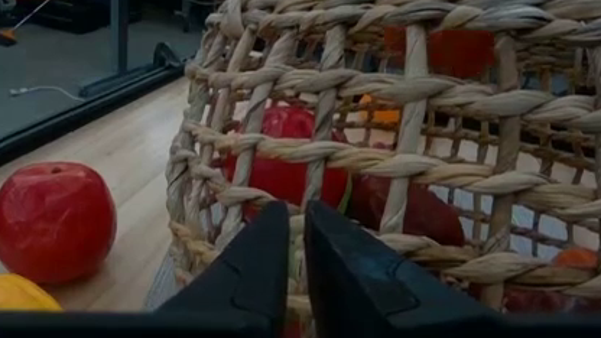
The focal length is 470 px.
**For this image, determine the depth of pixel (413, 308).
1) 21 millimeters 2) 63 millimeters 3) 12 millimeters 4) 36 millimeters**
2)

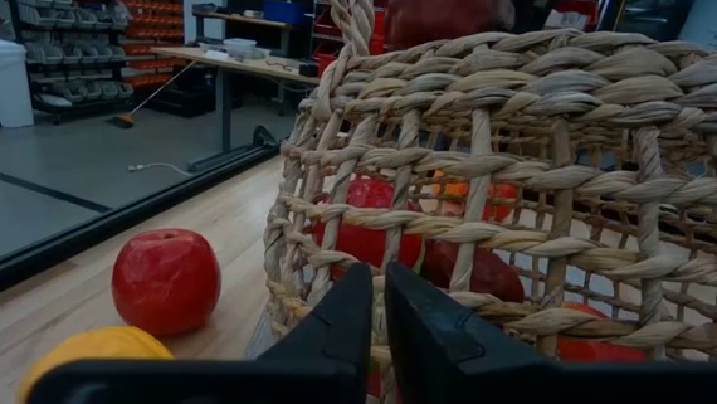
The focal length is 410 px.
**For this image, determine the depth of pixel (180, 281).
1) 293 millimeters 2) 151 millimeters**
1)

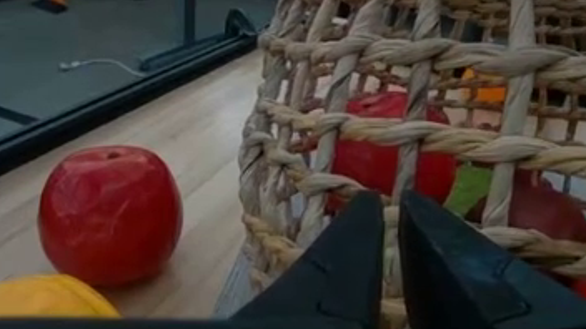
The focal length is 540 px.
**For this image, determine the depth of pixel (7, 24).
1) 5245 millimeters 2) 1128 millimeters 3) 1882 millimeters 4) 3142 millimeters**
4)

